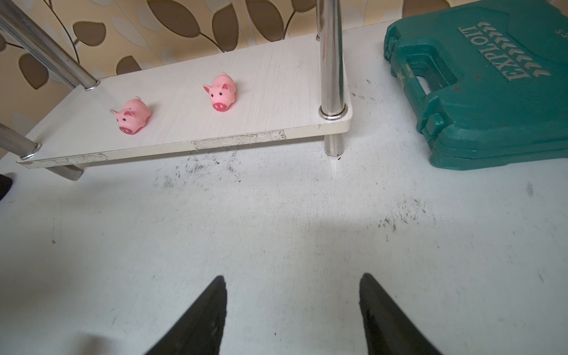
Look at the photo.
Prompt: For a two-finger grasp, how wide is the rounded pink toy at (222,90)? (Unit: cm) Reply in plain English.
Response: Edge to edge, the rounded pink toy at (222,90) spans 3.8cm.

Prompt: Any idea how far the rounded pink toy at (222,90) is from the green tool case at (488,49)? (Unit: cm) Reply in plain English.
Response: The direct distance between the rounded pink toy at (222,90) and the green tool case at (488,49) works out to 31.7cm.

